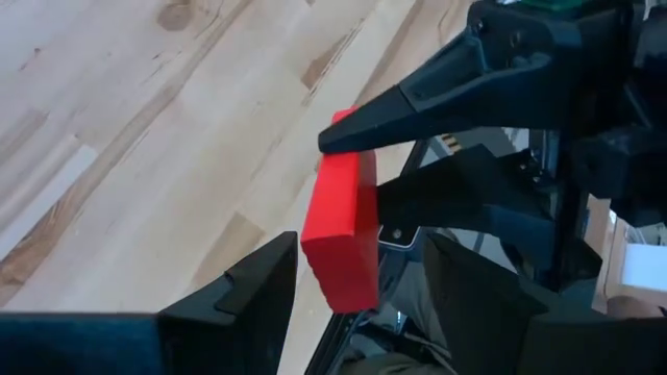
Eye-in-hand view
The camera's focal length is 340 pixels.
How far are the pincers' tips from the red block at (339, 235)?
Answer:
Roughly 0.029 meters.
